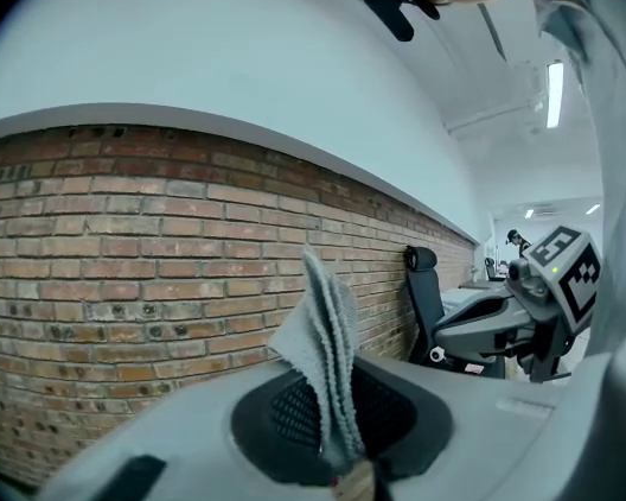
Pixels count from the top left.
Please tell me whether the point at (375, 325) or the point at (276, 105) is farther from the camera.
Of the two, the point at (375, 325) and the point at (276, 105), the farther is the point at (375, 325).
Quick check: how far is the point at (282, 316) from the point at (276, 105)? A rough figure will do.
The actual distance between the point at (282, 316) and the point at (276, 105) is close to 71 cm.
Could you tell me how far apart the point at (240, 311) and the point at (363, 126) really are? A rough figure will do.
The real-world distance between the point at (240, 311) and the point at (363, 126) is approximately 91 cm.
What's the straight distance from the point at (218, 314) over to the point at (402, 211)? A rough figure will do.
A string stretched from the point at (218, 314) to the point at (402, 211) would measure 116 cm.
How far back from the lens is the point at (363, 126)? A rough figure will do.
The camera sees the point at (363, 126) at a depth of 73 cm.
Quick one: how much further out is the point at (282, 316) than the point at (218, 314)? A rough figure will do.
Seen from the camera, the point at (282, 316) lies further off than the point at (218, 314) by about 11 cm.
